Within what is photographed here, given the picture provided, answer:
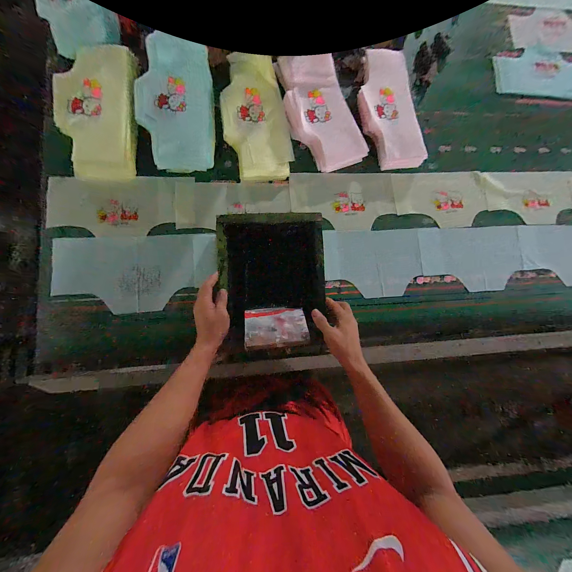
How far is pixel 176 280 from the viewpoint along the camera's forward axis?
0.534 metres

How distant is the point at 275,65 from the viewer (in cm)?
58.1

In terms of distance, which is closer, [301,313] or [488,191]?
[301,313]

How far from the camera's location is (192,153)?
0.550 m

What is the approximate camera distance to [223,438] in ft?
1.197

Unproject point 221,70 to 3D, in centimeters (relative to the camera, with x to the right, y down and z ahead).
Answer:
(-15.7, -52.6, 58.9)

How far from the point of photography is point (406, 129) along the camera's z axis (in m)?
0.600

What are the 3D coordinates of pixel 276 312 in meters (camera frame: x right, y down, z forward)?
(-0.020, 0.057, 0.522)

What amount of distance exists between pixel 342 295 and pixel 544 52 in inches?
42.64

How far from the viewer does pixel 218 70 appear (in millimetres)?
585

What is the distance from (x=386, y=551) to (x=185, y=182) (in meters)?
0.656

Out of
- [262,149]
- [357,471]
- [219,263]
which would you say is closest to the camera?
[357,471]

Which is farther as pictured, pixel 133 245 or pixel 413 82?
pixel 413 82

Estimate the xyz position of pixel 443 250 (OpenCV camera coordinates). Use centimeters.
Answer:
(39.8, -8.9, 61.0)

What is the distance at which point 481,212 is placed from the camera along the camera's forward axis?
639 millimetres

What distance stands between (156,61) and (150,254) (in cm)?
43.4

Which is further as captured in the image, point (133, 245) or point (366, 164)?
point (366, 164)

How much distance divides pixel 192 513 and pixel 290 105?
0.726 meters

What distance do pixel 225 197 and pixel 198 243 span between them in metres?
0.124

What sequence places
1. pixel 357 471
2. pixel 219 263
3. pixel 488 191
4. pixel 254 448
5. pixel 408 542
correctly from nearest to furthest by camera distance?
1. pixel 408 542
2. pixel 357 471
3. pixel 254 448
4. pixel 219 263
5. pixel 488 191

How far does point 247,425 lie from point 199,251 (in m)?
0.364

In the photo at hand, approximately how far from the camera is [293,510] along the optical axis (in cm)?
23.9

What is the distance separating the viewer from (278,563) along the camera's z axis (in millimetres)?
186
